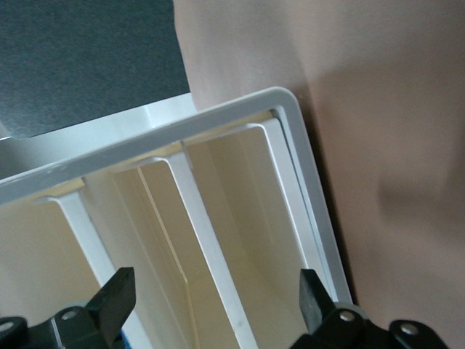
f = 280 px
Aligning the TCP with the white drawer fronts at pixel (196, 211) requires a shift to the left.
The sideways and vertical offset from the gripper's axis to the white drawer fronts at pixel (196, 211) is 1.4 centimeters left and 3.9 centimeters up.
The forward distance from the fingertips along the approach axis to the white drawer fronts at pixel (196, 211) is 2.2 centimeters.
